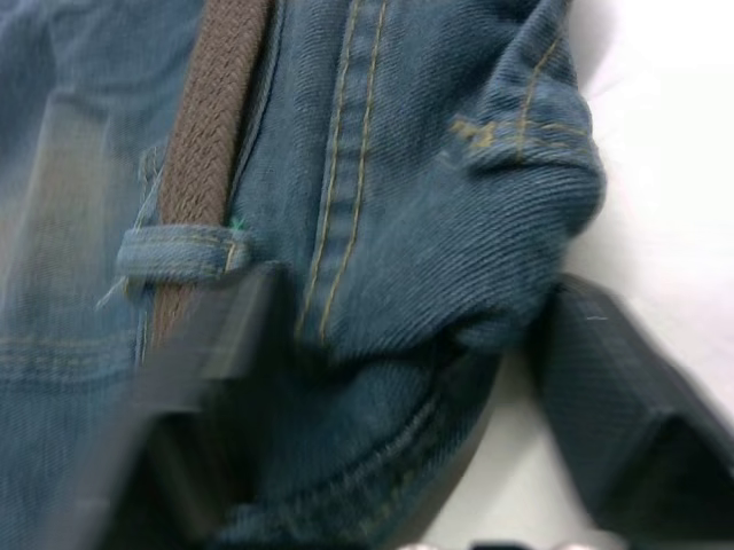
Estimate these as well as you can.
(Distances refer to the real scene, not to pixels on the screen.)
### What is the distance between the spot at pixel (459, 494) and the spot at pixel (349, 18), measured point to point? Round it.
11 cm

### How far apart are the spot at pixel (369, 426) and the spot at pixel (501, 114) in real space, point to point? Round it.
6 cm

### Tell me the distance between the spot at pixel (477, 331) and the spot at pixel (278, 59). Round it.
9 cm

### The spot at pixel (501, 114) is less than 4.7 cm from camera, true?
No

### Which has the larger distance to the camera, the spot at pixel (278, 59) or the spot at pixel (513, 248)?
The spot at pixel (278, 59)

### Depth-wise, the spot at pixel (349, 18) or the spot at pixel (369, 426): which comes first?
The spot at pixel (369, 426)

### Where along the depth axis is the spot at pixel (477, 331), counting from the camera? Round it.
7 cm

